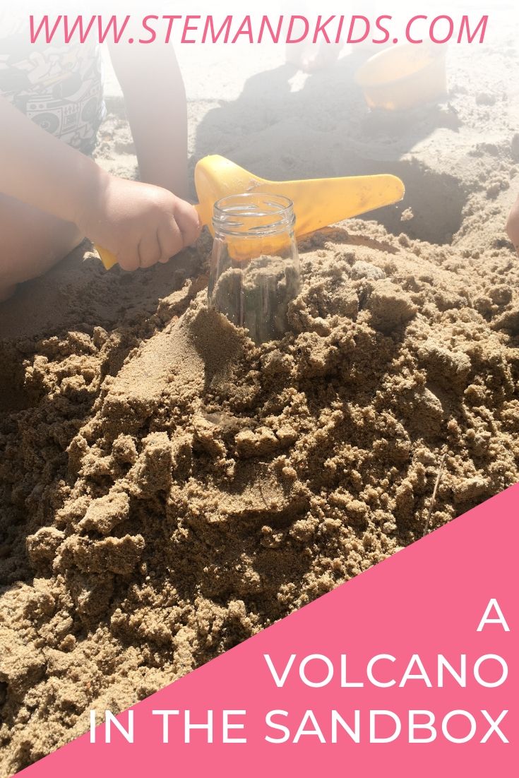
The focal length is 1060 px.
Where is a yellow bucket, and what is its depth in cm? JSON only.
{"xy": [404, 76], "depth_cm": 134.3}
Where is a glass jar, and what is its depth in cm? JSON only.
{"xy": [254, 263], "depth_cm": 80.8}
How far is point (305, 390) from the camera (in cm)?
77.6
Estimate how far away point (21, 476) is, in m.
0.825
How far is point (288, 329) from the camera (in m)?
0.800
